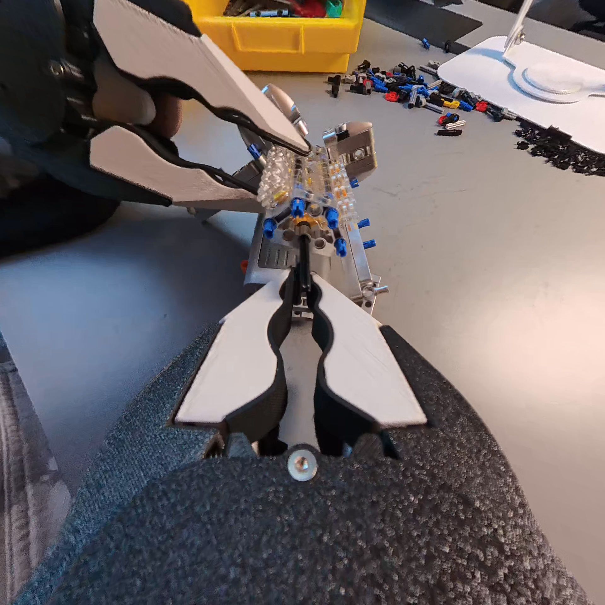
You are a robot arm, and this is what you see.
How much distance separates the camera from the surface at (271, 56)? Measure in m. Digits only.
0.306
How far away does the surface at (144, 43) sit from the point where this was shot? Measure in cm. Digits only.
10.9
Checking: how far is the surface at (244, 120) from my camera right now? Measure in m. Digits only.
0.128
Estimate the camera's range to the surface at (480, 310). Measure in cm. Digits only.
18.5
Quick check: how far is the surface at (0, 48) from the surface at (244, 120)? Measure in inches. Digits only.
3.9
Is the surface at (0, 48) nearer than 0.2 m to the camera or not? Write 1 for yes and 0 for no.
1
